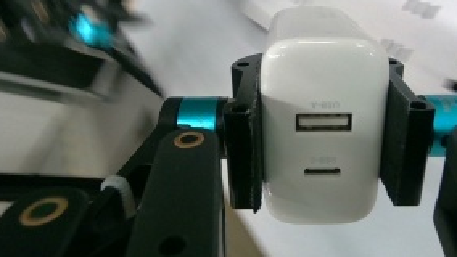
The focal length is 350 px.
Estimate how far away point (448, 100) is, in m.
0.091
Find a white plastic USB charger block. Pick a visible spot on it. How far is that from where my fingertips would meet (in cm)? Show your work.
Where the fingertips would meet: pixel (306, 110), depth ~ 11.2 cm
White plastic USB charger block: pixel (324, 63), depth ~ 8.7 cm
Forward = object depth - fingertip depth = 8.7 - 11.2 = -2.5 cm
Right of the fingertips ~ 0.2 cm
Down from the fingertips ~ -1.3 cm
Total distance = sqrt(forward**2 + right**2 + down**2) = sqrt((-2.5)**2 + 0.2**2 + (-1.3)**2) = 2.8 cm
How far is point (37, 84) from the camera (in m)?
1.883
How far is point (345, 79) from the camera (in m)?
0.088
